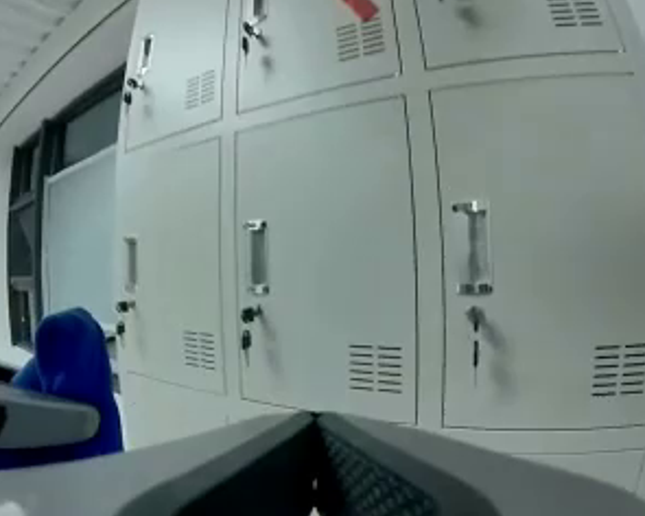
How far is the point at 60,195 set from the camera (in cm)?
220.7

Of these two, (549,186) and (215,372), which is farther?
(215,372)

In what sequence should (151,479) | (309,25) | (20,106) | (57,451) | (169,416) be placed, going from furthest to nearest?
(20,106), (169,416), (309,25), (57,451), (151,479)

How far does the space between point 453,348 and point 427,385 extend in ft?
0.181

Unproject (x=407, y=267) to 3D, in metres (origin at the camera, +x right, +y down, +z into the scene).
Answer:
(0.100, 0.012, 0.381)

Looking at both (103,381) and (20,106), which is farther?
(20,106)

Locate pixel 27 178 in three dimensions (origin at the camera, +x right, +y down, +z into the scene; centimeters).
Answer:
(-292.8, -80.0, 256.7)

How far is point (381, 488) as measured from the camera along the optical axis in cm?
7.3

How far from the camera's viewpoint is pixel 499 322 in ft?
1.118

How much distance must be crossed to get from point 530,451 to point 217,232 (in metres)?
0.511

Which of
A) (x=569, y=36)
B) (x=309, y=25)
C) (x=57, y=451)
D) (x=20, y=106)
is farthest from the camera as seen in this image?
(x=20, y=106)

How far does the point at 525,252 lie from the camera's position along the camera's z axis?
1.087ft

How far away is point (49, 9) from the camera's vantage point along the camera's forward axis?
4.634ft

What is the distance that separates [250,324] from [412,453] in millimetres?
407

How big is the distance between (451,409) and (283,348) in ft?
0.754

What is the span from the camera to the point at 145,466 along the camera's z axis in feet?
0.217

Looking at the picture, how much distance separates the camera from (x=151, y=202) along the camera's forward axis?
0.546 metres

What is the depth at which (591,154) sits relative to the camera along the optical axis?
0.989 feet

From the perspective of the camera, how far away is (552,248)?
12.61 inches

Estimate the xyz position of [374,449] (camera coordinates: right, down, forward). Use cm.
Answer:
(1.4, 5.1, 8.1)

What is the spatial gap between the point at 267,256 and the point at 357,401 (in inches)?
8.91

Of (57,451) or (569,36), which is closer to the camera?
(57,451)

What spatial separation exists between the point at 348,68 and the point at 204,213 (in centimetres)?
30.2
